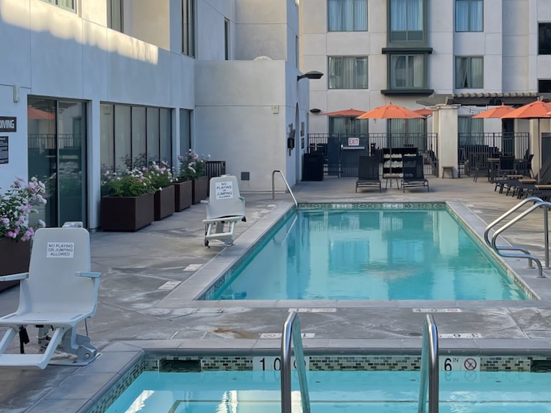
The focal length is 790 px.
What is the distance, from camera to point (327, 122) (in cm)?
3887

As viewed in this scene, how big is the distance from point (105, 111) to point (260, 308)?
7565 millimetres

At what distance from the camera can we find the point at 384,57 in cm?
3803

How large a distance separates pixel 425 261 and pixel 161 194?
5872 mm

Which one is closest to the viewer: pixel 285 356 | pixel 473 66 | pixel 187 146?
pixel 285 356

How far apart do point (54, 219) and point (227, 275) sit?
3773 mm

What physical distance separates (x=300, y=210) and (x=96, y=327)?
1188 cm

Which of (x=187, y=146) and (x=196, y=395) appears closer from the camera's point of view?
(x=196, y=395)

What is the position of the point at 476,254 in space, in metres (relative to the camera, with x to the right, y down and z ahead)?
(3.22, 0.77, 12.57)

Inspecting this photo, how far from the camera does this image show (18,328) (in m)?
6.41

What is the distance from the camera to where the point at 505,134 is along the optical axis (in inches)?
1440

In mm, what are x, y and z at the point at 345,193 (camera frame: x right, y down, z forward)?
(1991, -386, 22325)

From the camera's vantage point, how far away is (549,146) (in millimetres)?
24177

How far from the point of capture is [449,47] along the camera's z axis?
123 feet

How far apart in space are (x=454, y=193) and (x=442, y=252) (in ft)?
30.1

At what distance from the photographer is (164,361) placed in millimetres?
6614

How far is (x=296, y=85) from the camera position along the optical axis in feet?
82.9

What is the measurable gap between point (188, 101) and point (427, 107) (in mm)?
17655

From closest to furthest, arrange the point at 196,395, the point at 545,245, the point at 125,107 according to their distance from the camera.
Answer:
the point at 196,395 → the point at 545,245 → the point at 125,107

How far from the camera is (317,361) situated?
259 inches

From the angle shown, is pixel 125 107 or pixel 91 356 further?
pixel 125 107

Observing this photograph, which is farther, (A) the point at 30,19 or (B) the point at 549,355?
(A) the point at 30,19

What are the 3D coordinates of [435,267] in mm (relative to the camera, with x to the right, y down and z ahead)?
(2376, 907, 11717)
